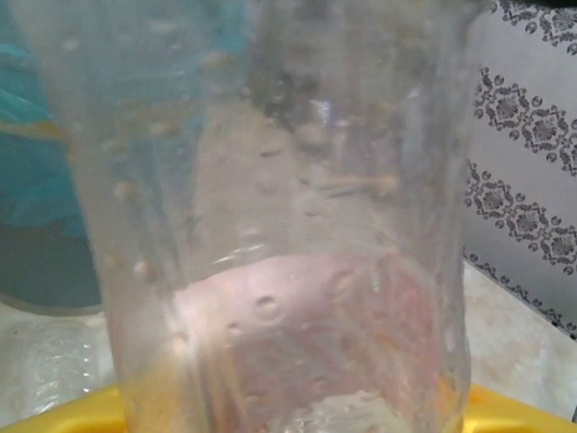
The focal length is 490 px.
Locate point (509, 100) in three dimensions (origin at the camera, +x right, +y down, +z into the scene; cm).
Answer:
(31.4, -16.6, 69.0)

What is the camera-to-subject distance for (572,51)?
620 millimetres

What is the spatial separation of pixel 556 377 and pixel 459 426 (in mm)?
656

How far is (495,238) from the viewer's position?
30.58 inches

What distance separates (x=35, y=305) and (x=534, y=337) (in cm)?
61.4

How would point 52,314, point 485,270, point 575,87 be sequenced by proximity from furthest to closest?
point 485,270 > point 575,87 > point 52,314

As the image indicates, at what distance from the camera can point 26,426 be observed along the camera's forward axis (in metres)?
0.069

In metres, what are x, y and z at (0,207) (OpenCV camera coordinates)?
(-0.229, -0.007, 0.389)

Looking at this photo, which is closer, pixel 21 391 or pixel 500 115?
pixel 21 391

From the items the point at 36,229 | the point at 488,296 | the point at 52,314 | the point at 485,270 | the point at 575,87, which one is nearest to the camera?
the point at 36,229

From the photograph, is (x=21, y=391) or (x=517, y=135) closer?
(x=21, y=391)

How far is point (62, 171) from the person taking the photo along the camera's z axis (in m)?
0.364

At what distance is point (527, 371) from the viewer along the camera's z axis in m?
0.610

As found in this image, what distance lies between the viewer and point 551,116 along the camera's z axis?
0.663m

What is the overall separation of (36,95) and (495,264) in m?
0.715

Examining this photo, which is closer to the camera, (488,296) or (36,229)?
(36,229)

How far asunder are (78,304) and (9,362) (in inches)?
3.03

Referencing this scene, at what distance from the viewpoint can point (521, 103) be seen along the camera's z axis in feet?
2.233

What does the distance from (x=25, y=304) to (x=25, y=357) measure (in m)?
0.054

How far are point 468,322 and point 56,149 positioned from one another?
53.5cm

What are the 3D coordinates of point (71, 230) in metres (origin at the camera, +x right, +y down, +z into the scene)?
(-0.181, 0.012, 0.410)

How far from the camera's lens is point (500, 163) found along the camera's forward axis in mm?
730

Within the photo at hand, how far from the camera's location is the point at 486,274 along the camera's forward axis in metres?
0.810
